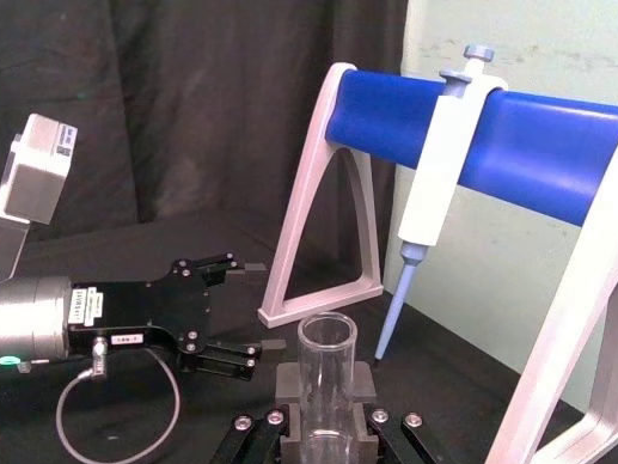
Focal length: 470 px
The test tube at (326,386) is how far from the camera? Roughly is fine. 6 inches
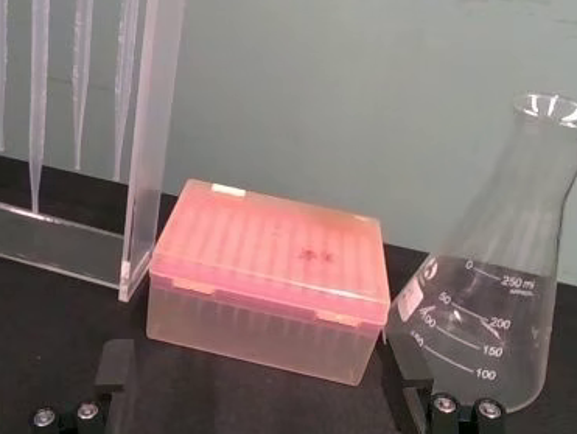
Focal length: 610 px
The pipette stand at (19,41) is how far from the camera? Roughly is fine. 27 inches
